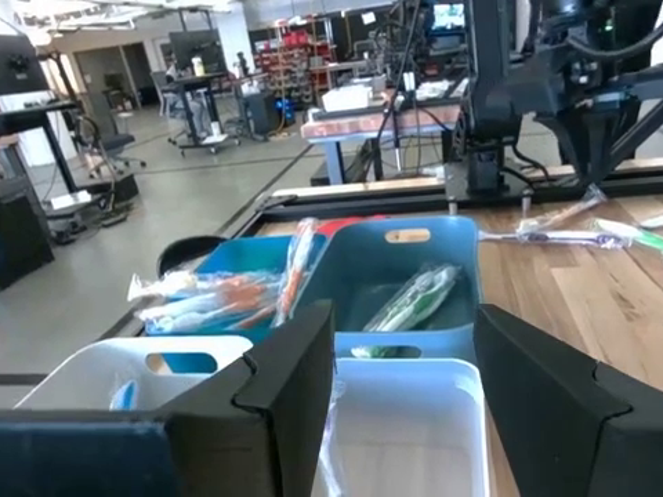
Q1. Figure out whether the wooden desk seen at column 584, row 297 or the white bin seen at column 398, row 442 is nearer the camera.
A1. the white bin

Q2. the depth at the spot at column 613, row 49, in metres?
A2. 0.363 m

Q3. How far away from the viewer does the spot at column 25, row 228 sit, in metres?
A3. 3.177 m

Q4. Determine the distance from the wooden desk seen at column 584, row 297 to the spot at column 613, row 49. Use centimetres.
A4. 22.5 cm

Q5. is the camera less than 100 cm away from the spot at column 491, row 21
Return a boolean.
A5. true

